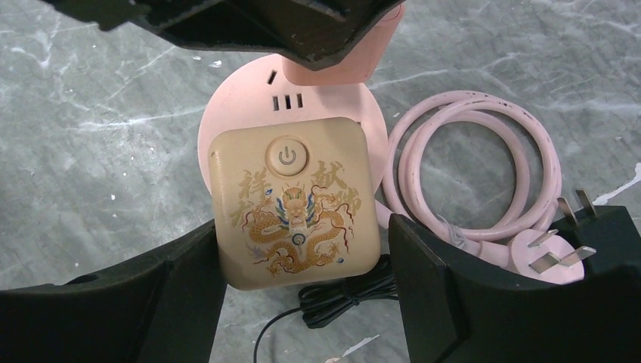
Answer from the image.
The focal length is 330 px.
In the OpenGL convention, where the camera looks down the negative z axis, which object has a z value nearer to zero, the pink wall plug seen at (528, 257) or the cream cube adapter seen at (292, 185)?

the cream cube adapter

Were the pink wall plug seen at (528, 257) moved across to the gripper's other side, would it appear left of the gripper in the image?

yes

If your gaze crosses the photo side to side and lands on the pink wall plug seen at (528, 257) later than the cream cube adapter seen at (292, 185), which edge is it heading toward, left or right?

right

